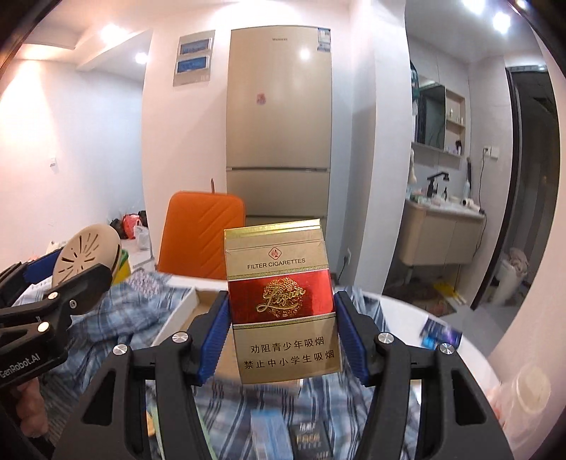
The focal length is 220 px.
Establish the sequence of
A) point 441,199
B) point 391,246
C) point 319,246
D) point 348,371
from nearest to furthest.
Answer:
point 319,246 < point 348,371 < point 391,246 < point 441,199

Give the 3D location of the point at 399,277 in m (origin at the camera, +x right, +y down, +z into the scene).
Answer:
(1.065, 0.359, 1.766)

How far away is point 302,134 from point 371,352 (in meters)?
1.037

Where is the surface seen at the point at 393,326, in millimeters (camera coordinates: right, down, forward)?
(232, 183, 388)

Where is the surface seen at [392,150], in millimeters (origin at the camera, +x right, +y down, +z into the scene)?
(610, -488, 1023)

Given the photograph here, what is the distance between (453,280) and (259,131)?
2101 mm

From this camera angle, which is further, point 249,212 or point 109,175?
point 109,175

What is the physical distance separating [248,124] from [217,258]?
0.658 meters

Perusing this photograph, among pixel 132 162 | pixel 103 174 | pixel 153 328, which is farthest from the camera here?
pixel 132 162

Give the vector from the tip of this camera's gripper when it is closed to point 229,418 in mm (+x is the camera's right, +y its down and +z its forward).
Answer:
(-73, 208, 85)

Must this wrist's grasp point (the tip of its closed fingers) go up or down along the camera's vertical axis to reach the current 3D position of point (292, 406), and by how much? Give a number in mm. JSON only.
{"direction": "down", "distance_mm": 196}

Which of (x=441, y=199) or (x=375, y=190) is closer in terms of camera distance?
(x=375, y=190)

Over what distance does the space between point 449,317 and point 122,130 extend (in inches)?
174.32

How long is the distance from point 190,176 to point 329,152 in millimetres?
1097

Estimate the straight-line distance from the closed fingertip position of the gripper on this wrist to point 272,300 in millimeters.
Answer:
23

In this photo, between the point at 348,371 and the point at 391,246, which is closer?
the point at 348,371

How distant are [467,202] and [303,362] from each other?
192.8cm

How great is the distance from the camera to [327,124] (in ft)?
3.053

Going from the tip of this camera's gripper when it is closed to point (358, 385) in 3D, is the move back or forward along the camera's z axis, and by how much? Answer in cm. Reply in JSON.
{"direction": "forward", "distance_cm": 13.0}

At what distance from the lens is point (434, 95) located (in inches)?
44.74

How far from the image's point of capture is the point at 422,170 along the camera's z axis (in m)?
1.436

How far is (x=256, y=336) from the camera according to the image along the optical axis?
10.3 cm

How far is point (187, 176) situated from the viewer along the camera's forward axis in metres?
1.530

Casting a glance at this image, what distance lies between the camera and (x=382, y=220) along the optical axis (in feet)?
3.872

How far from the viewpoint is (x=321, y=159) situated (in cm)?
99.7

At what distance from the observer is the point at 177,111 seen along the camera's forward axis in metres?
1.324

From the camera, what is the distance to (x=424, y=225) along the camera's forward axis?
3.788 feet
